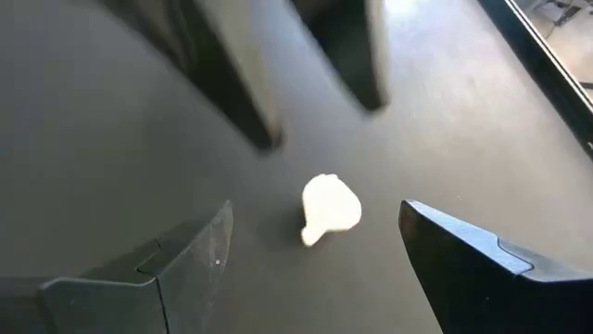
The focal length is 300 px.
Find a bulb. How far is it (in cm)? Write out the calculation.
Position in the image: (329, 209)
Opposite edges: (311, 178), (335, 231)
Apparent span = sqrt((335 - 311)^2 + (231 - 178)^2) = 58 px
Real span ≈ 3.4 cm
Distance = focal length * real span / apparent span = 300 * 3.4 / 58 = 17.6 cm
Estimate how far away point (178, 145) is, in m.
0.18
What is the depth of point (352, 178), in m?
0.20
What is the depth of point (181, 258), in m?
0.07
